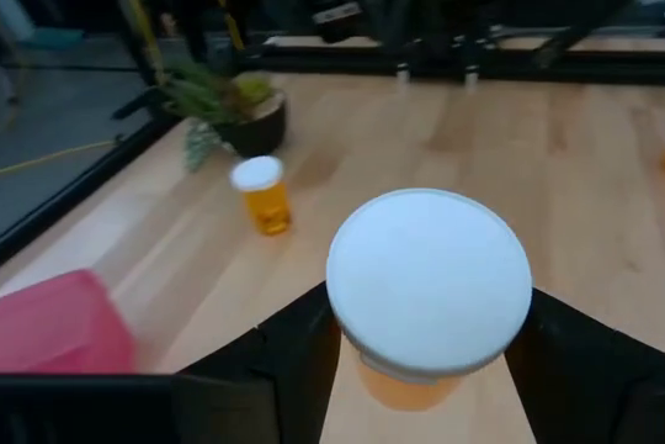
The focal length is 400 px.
The real-world width of the pill bottle is close to four centimetres.
The distance from the camera to the pill bottle comes out to eight centimetres.
